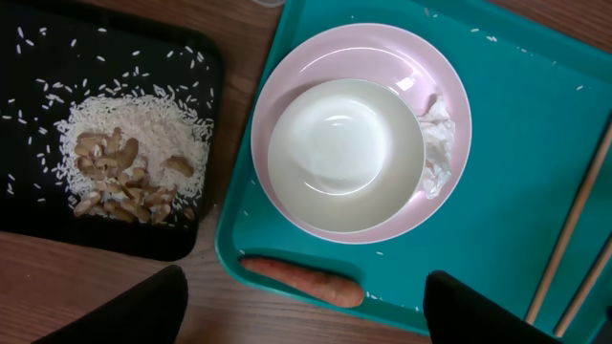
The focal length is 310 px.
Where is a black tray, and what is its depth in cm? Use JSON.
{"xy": [29, 115], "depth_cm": 26.6}
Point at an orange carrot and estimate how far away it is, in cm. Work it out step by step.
Location: (304, 280)
Edges: (243, 259), (362, 299)
Span in pixels = sqrt((362 - 243)^2 + (299 - 259)^2) = 126 px
True span ≈ 12.2 cm
Depth = focal length * true span / span in pixels = 310 * 12.2 / 126 = 30.0 cm
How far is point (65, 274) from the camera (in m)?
0.306
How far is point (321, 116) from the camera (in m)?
0.269
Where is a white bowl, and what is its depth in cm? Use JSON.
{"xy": [344, 158], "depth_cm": 28.0}
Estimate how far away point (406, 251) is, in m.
0.311
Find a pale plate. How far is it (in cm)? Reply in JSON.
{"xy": [288, 96], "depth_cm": 26.0}
